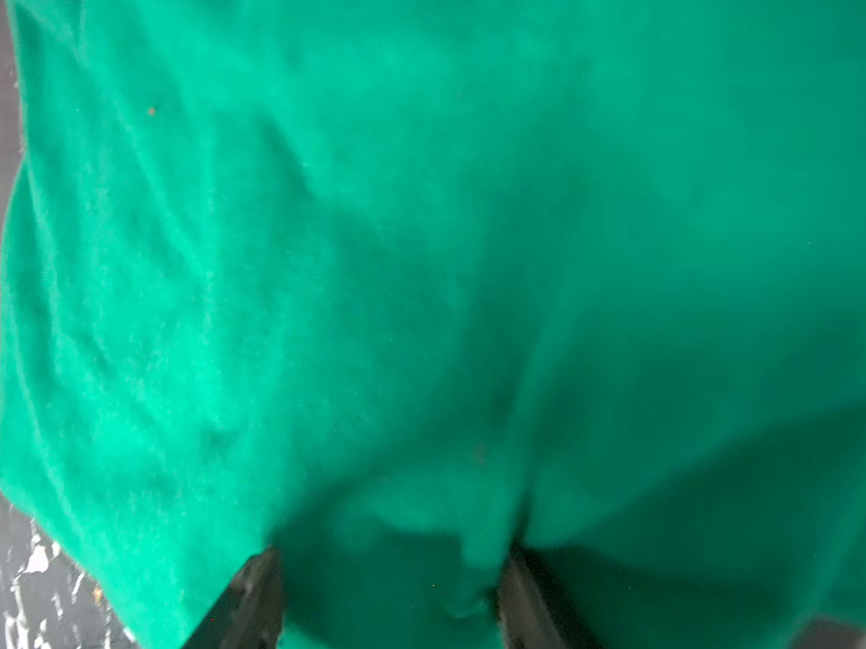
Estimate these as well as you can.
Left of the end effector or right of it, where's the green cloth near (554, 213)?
Right, no doubt.
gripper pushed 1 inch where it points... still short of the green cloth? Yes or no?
no
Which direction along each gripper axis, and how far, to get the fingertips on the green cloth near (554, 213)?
The gripper should go 0.026 m to the right, 0.067 m up and 0.013 m forward.
